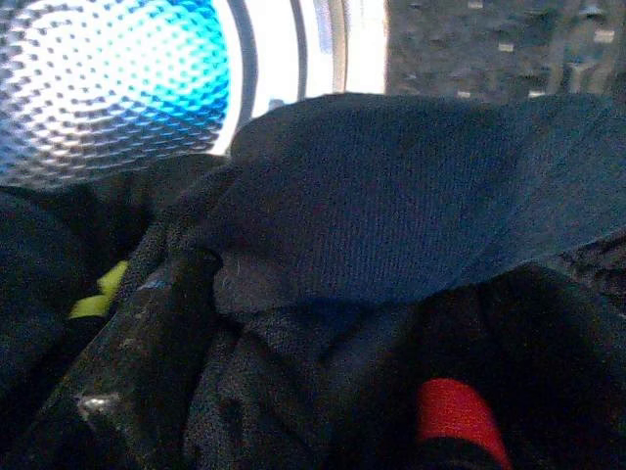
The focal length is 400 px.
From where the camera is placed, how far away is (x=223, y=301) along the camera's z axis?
0.08 metres

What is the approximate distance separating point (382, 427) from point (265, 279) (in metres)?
0.04

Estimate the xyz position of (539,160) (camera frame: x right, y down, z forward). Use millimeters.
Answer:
(40, -13, 70)

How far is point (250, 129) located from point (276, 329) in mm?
43

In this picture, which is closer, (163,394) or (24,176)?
(163,394)

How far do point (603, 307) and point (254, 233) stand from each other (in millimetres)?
62

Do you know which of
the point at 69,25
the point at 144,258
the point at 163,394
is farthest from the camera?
the point at 69,25

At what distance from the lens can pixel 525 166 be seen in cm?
7.0

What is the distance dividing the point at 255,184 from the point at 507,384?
0.06 m

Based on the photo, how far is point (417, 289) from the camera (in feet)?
0.24

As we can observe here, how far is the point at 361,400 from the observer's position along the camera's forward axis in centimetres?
7.4

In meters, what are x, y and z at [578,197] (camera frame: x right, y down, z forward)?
(0.047, -0.007, 0.071)

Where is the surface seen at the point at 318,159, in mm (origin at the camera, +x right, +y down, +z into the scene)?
(0, -14, 75)

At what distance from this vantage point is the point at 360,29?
0.40 meters

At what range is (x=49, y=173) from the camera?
424 mm

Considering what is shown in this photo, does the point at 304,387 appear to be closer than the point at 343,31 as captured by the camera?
Yes

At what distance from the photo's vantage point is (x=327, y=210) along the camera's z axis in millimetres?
73

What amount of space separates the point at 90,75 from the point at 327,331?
43.4 centimetres

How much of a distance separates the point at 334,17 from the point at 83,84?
0.26m

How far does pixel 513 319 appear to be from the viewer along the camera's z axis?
77mm

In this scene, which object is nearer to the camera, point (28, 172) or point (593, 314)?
point (593, 314)

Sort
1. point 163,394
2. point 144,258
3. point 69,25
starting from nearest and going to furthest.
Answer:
point 163,394, point 144,258, point 69,25

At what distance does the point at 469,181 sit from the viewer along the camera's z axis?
0.07m
